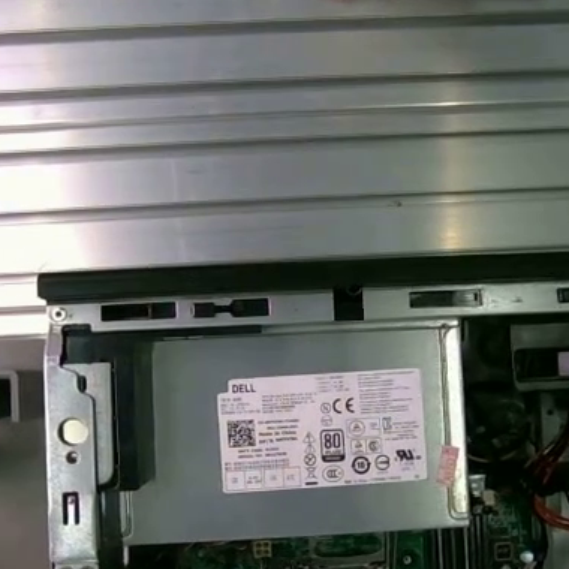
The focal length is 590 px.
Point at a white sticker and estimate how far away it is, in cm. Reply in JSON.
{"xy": [303, 433], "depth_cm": 22.2}
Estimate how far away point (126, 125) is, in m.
0.383
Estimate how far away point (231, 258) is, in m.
0.382
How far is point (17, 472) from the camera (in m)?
0.369
